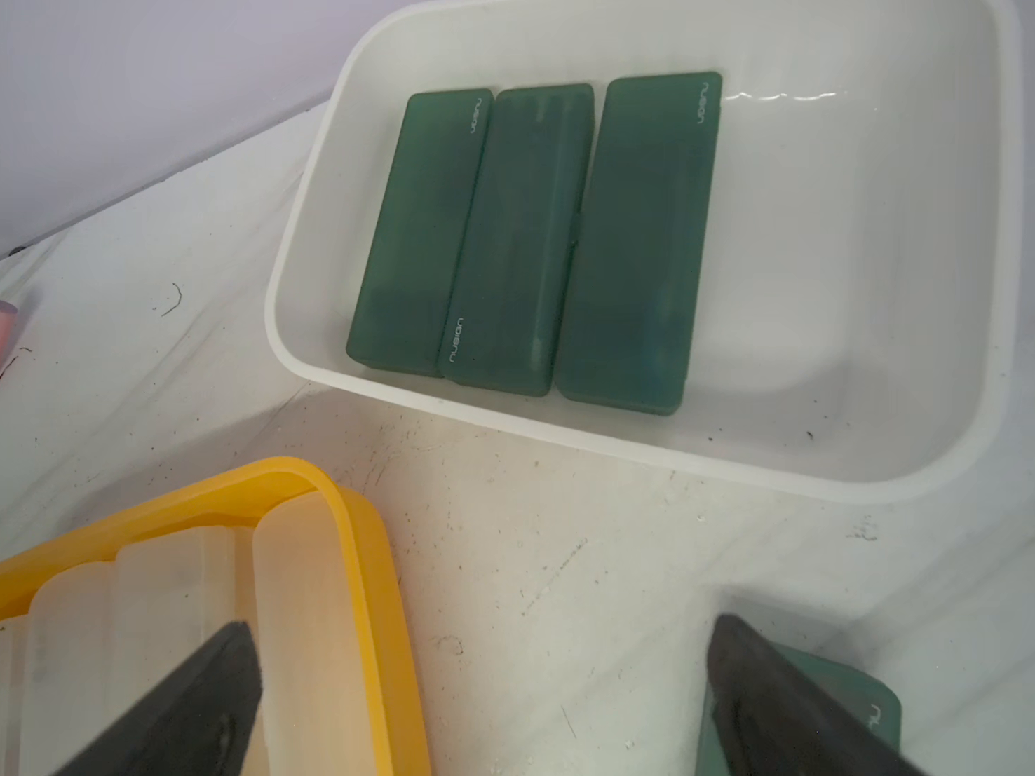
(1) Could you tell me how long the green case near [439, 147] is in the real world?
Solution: 20 centimetres
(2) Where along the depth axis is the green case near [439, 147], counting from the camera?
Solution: 34 centimetres
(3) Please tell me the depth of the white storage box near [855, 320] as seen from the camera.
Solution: 25 centimetres
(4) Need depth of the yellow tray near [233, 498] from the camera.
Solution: 28 centimetres
